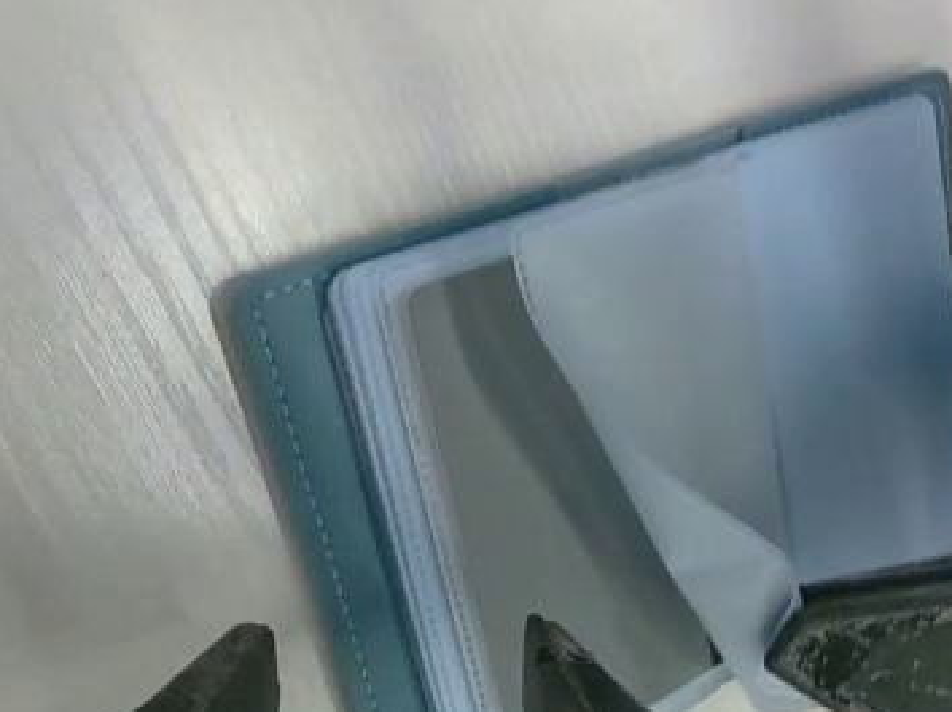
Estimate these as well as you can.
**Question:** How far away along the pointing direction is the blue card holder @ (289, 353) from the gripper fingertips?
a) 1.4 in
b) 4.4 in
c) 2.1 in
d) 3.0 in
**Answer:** a

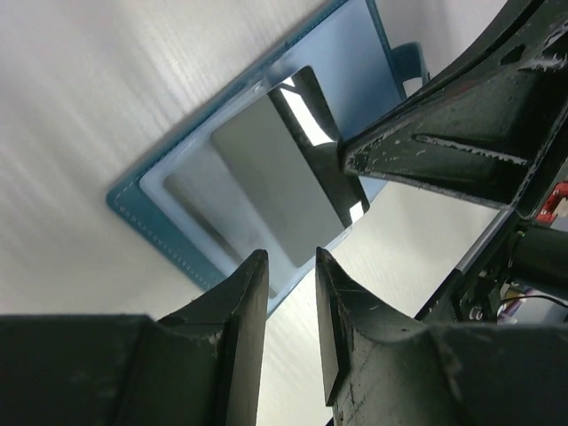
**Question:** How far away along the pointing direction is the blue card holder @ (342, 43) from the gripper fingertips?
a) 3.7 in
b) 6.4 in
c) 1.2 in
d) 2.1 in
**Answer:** a

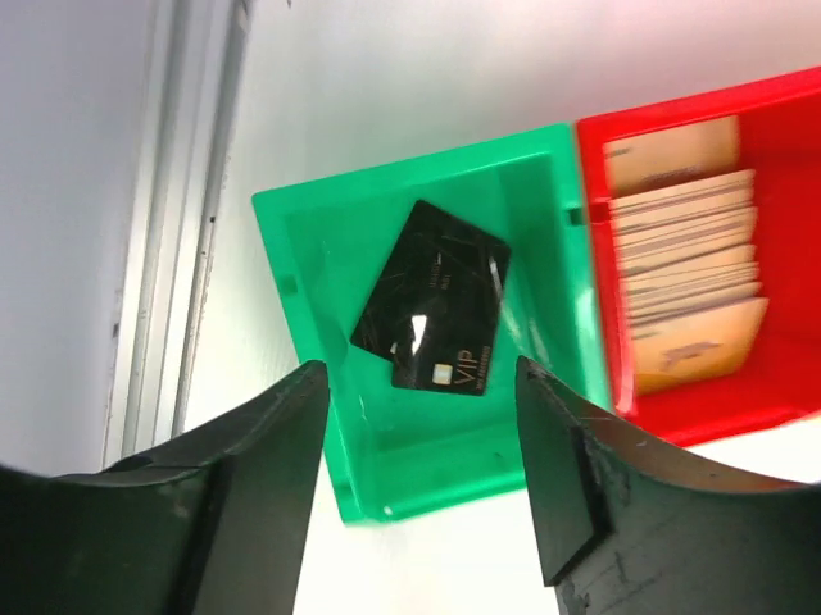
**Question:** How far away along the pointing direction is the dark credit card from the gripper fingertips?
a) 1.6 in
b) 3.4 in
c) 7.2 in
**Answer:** b

